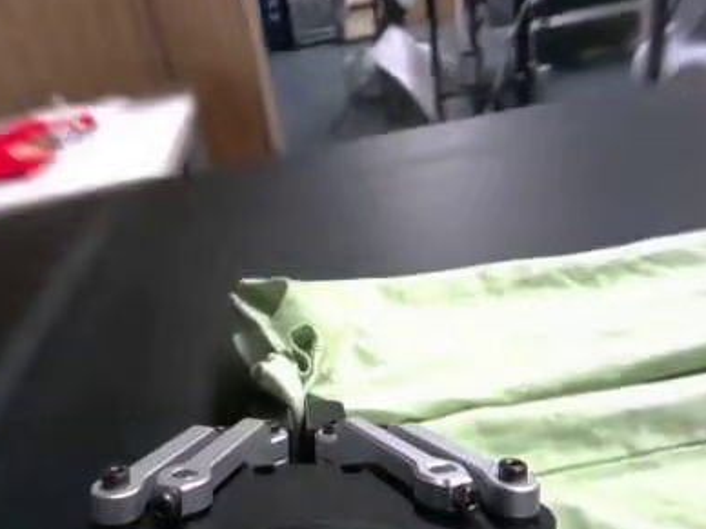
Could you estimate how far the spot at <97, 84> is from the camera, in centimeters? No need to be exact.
128 cm
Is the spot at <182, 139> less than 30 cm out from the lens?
no
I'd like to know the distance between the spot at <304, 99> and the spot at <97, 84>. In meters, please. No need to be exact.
2.97 m
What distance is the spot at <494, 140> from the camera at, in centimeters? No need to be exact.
54 cm
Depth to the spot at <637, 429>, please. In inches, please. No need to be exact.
10 in
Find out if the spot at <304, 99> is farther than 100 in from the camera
yes
